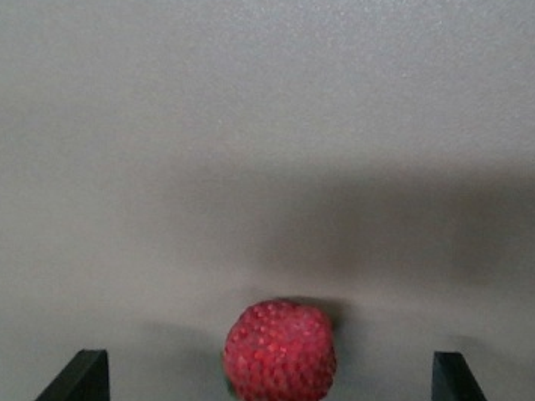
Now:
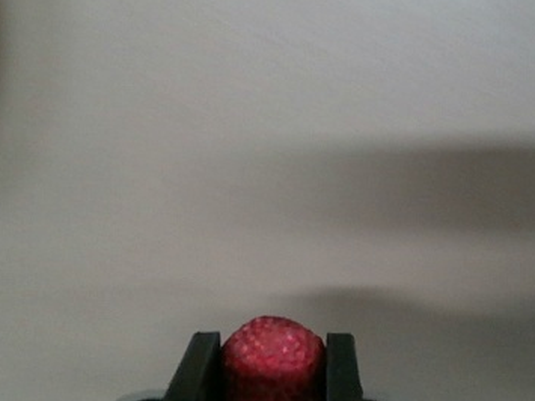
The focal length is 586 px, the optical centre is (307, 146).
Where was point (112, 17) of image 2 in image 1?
out of view
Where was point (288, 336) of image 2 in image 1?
moved
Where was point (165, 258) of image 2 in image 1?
out of view
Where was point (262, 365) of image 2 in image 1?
moved
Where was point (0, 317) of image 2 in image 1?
out of view
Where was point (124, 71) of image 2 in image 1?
out of view
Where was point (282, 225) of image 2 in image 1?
out of view
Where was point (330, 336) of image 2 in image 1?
on the gripper
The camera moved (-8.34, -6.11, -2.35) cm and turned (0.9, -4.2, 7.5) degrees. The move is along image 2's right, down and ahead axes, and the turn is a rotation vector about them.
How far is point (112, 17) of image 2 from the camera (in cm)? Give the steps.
Same point in image 1: out of view, so can't triangulate
Estimated depth: about 21.2 cm
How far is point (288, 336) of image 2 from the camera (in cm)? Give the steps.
Same point in image 1: it moved, so can't triangulate
Estimated depth: about 14.0 cm
